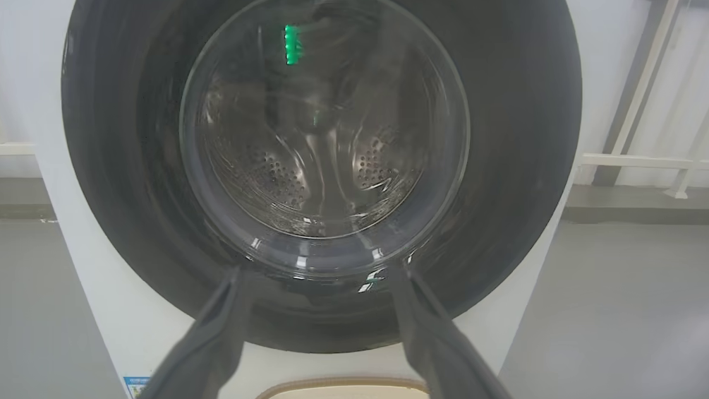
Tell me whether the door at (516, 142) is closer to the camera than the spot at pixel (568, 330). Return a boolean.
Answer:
true
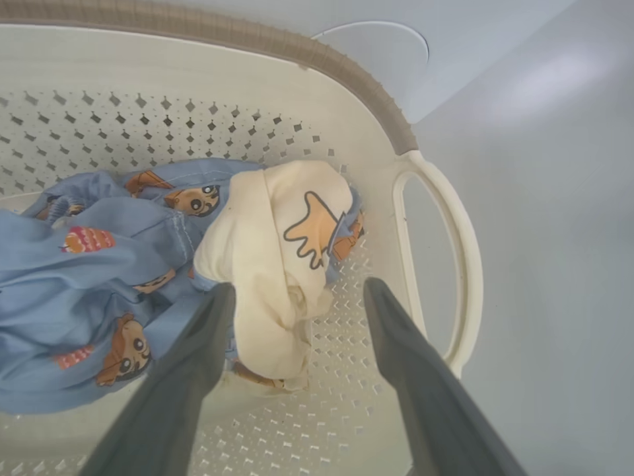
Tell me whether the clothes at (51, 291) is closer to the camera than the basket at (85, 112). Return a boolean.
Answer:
true
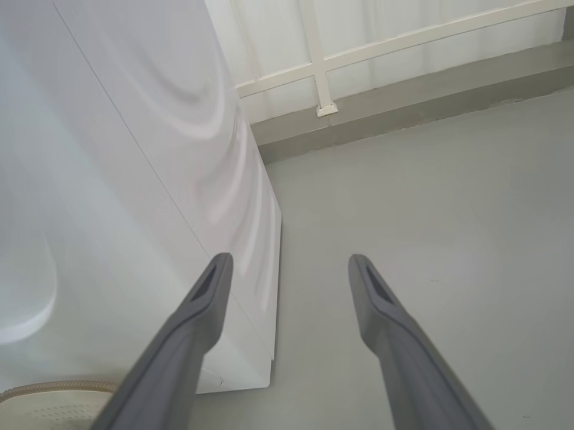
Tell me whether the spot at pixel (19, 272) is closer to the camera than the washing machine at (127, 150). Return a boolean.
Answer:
false
